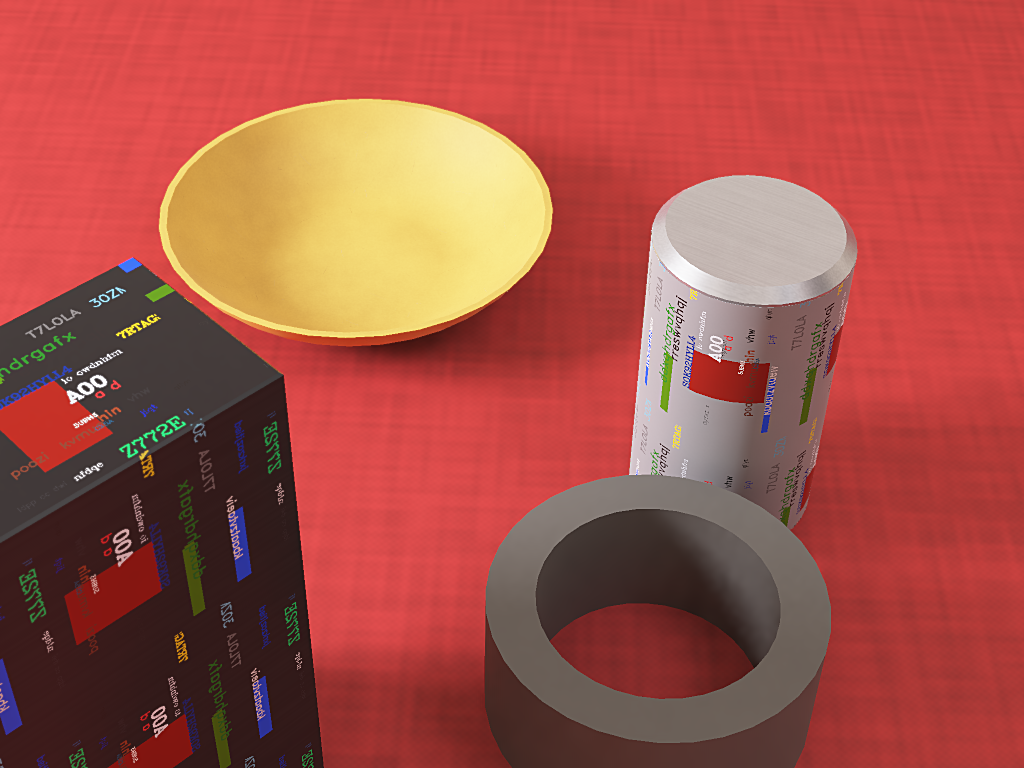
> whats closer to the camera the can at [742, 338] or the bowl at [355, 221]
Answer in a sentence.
It looks like the can is nearer.
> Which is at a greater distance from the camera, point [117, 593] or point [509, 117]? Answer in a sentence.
I'd go with point [509, 117].
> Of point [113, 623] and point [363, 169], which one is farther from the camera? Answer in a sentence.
Point [363, 169] is the farther one.
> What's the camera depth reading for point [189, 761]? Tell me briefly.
Approximately 471 mm.
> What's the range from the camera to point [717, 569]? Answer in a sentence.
That's 561 mm.
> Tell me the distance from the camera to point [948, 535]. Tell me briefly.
About 611 mm from the camera.
